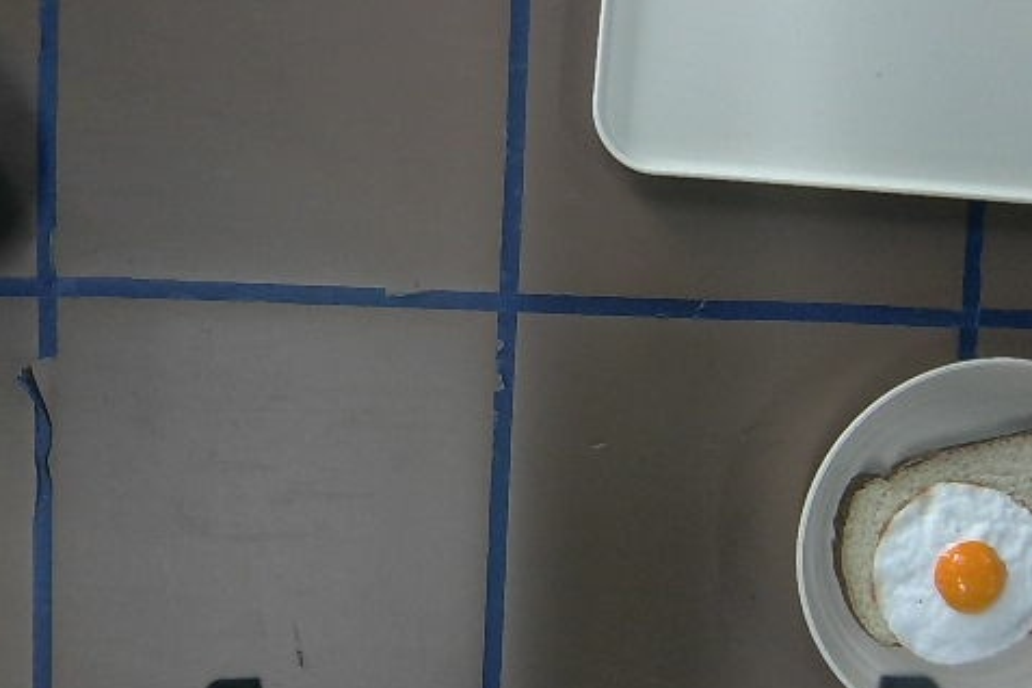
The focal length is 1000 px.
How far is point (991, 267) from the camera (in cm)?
52.1
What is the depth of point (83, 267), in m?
0.521
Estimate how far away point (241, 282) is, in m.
0.521
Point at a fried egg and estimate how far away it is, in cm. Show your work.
Pixel: (966, 557)
Edges: (964, 483), (964, 660)
Size in the image = 660 - 483 = 177 px
Actual size ≈ 9.0 cm
Depth = focal length × actual size / size in the image = 1000 × 9.0 / 177 = 50.8 cm
